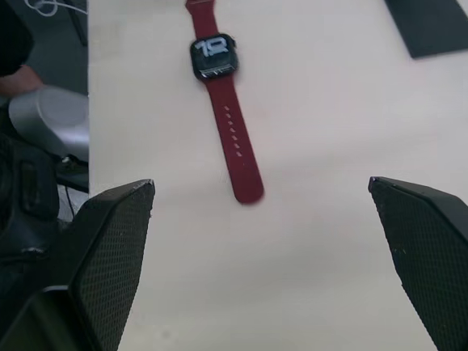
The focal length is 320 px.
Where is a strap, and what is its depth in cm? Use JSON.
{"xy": [243, 171], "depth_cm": 22.5}
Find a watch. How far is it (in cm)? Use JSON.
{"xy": [212, 49], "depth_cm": 25.3}
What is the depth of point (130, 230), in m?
0.080
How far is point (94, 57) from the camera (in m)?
0.281
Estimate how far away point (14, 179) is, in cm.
28.0
